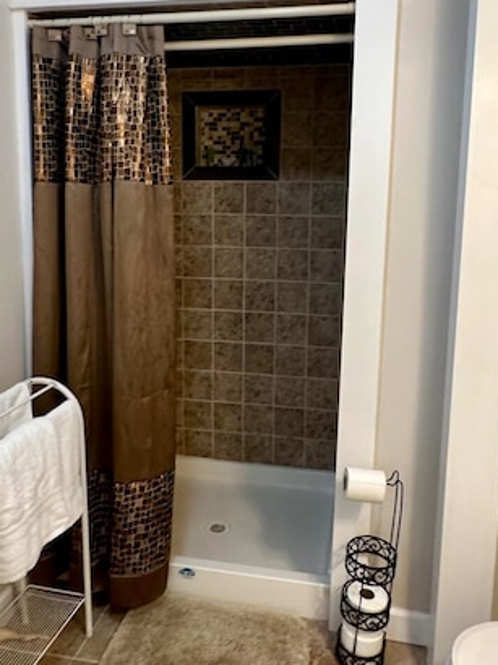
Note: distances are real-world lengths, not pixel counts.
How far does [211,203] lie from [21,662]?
1.88m

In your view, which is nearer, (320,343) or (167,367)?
(167,367)

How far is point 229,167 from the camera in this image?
103 inches

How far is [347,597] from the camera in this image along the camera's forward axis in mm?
1835

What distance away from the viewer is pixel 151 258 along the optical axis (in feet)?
6.00

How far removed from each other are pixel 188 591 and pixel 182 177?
1.75 metres

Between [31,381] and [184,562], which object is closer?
[31,381]

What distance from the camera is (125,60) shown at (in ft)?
5.57

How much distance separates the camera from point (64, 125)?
70.8 inches

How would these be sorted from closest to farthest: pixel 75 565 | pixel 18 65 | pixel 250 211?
pixel 18 65 < pixel 75 565 < pixel 250 211

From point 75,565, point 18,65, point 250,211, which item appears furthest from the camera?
point 250,211

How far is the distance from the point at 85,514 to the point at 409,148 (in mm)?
1492

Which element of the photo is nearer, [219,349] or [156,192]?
[156,192]

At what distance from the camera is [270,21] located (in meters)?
2.04

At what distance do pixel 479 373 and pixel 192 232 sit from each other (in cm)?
160

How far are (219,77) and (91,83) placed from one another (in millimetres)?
928

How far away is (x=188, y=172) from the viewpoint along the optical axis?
2.66 metres

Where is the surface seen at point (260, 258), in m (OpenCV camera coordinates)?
(0.06, -0.37, 2.69)

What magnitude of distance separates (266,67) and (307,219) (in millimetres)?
710

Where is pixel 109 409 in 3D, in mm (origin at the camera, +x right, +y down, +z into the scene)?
(-473, 249, 1994)

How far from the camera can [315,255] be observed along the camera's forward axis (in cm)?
262

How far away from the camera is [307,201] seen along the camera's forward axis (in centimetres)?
257

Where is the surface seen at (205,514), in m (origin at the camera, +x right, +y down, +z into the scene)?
(-0.19, 0.78, 2.58)
